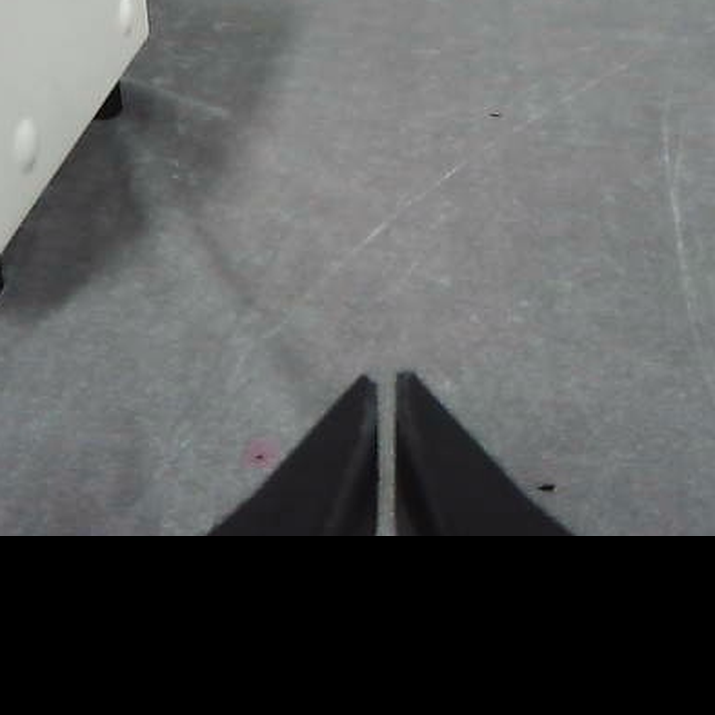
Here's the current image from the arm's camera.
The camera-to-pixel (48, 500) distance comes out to 24.0cm.
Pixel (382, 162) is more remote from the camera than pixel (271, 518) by 30.9cm.
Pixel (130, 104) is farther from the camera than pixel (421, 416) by 31.8cm.
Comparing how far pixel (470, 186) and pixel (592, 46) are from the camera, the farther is pixel (592, 46).
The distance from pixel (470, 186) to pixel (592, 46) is 20.3cm.
